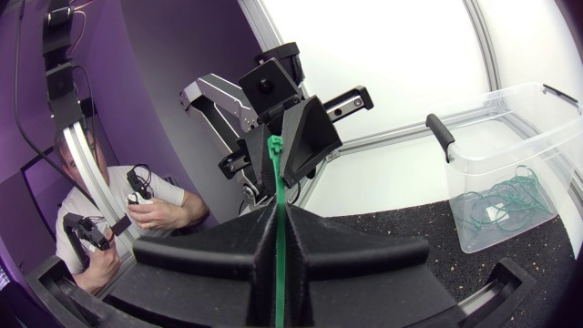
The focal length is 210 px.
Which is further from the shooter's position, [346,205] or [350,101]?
[346,205]

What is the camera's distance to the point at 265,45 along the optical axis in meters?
0.672

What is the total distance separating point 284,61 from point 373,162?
1.554 feet

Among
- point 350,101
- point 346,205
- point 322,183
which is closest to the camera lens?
point 350,101

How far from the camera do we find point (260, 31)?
65.2 cm

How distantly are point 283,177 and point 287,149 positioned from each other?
2.0 cm

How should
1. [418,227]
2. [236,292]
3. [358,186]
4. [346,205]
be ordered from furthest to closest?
[358,186], [346,205], [418,227], [236,292]

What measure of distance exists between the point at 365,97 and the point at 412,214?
28.0cm

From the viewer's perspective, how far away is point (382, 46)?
0.548 meters

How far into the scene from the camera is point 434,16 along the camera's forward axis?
412mm

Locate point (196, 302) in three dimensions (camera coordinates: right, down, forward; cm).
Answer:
(-1.7, 2.9, 3.0)

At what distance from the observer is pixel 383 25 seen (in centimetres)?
51.3

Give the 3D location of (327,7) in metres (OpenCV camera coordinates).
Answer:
(0.149, -0.489, 0.557)

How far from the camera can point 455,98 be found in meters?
0.500

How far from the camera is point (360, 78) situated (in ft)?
2.088

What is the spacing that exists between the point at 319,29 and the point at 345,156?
46.1cm

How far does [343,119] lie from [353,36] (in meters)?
0.303

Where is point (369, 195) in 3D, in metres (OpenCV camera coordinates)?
(0.206, 0.100, 0.458)

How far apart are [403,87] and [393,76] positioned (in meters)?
0.048

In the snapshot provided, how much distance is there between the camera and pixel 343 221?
1.322 ft

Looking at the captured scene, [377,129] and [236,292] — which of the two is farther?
[377,129]

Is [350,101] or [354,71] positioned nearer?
[350,101]

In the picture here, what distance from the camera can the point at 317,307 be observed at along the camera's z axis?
0.101 feet
